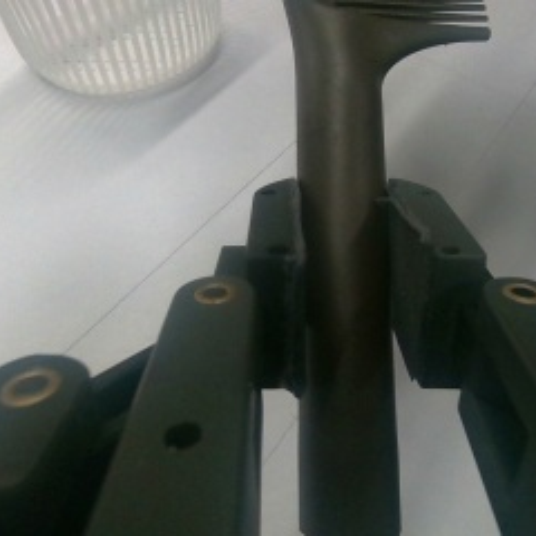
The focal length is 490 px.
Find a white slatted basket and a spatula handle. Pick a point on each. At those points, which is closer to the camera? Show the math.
White slatted basket: at (110, 45), depth: about 25.7 cm
Spatula handle: at (347, 135), depth: about 9.5 cm
Compare the depths: 9.5 < 25.7
Answer: spatula handle
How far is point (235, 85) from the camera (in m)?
0.300
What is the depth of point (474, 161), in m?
0.278
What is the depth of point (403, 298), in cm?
9.5
